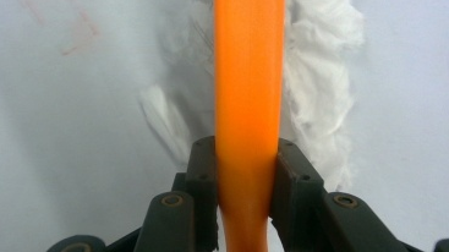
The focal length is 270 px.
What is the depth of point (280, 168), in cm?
8.7
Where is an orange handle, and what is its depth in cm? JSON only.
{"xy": [248, 17], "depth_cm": 7.7}
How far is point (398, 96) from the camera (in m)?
0.168
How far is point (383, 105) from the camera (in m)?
0.168
